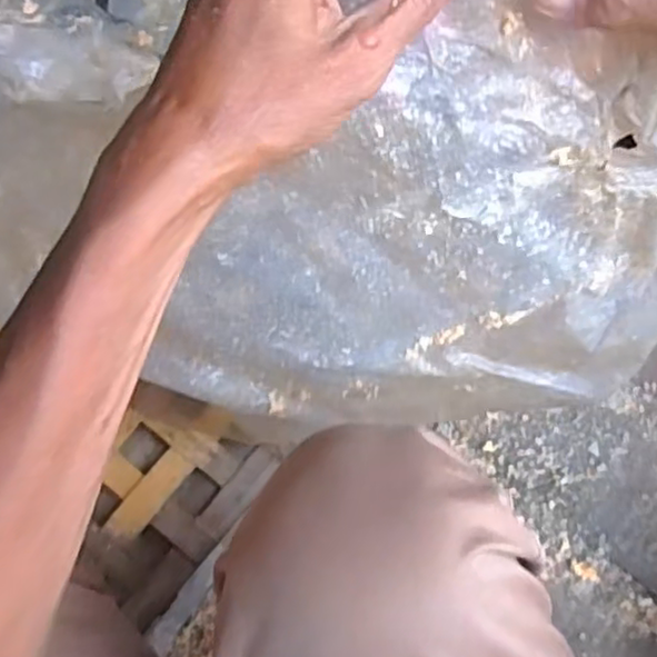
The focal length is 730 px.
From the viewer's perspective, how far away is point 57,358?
257 mm

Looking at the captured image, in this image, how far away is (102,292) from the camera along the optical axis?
0.845 feet

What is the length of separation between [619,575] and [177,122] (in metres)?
0.70

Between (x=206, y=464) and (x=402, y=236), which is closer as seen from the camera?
(x=402, y=236)

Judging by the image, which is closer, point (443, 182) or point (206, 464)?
point (443, 182)

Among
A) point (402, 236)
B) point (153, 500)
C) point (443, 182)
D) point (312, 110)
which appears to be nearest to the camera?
point (312, 110)

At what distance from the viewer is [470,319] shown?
475 mm

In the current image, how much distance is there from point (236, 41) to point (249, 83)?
15 millimetres

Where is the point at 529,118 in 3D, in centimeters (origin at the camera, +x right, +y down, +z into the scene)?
(9.2, -9.6, 32.4)

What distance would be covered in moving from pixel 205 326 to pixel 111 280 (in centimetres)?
23.6

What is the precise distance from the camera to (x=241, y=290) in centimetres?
47.0

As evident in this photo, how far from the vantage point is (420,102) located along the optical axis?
31.2 cm

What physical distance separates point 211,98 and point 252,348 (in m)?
0.27

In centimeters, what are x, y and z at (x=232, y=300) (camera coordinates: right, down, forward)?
(-6.1, -1.9, 47.7)

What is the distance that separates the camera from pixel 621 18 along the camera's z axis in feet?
0.82

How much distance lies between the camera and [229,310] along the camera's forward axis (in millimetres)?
483

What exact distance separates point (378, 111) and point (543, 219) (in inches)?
4.83

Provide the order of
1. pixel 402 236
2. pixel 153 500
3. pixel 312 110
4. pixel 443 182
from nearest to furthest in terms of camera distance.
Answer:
pixel 312 110
pixel 443 182
pixel 402 236
pixel 153 500

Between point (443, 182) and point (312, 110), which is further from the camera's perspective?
point (443, 182)

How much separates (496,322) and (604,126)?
0.545ft

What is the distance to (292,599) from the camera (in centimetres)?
24.8

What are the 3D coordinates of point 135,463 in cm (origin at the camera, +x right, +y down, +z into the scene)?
(-17.7, 12.2, 68.8)

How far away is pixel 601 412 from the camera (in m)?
0.81
